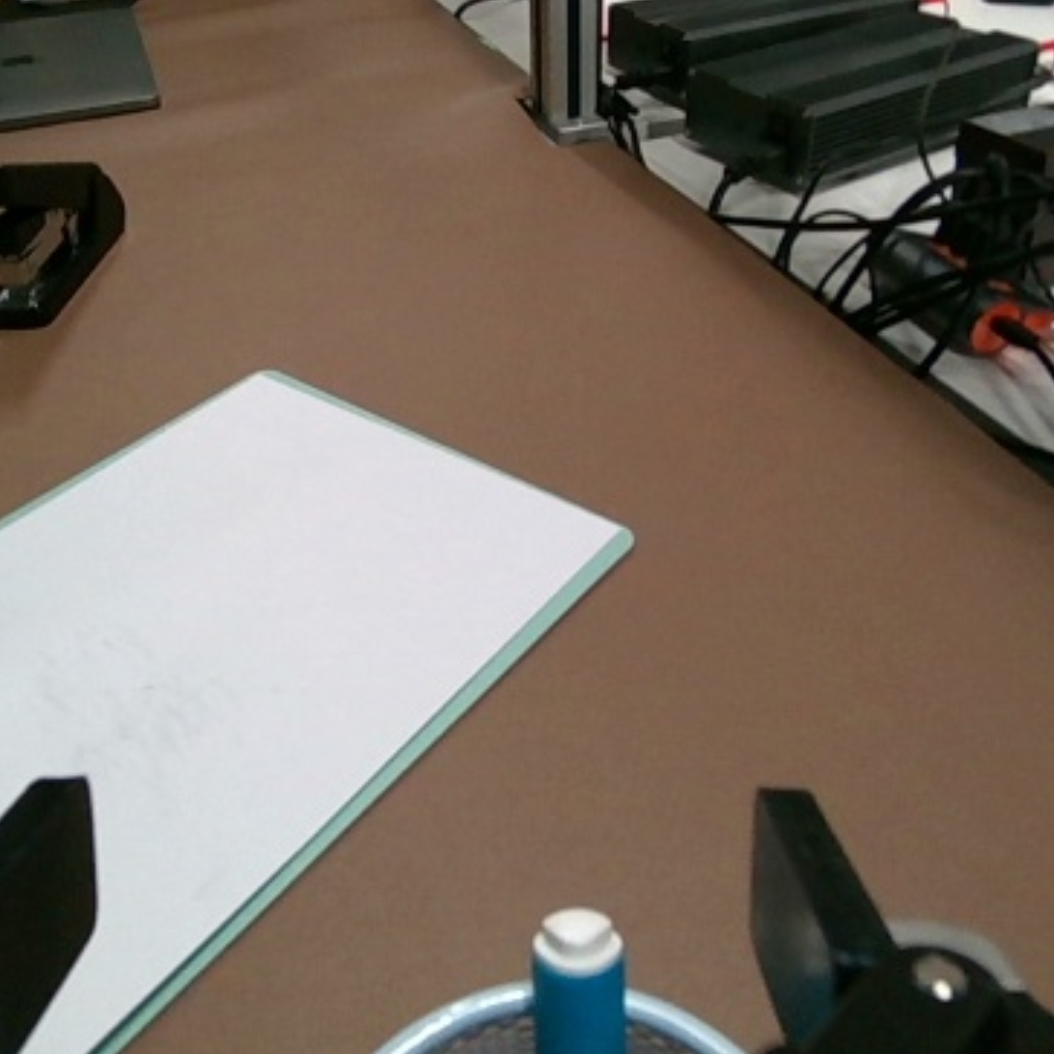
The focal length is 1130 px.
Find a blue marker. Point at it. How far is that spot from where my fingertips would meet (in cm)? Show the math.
Where the fingertips would meet: at (434, 812), depth: about 16.4 cm
Blue marker: at (580, 1014), depth: about 19.2 cm
Ahead = object depth - fingertip depth = 19.2 - 16.4 = 2.8 cm
Right of the fingertips: about 2.3 cm
Down from the fingertips: about 4.6 cm
Straight-line distance = sqrt(ahead^2 + right^2 + down^2) = sqrt(2.8^2 + 2.3^2 + 4.6^2) = 5.9 cm
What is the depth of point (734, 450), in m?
0.496
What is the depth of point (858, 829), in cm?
33.2
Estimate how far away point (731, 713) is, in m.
0.371
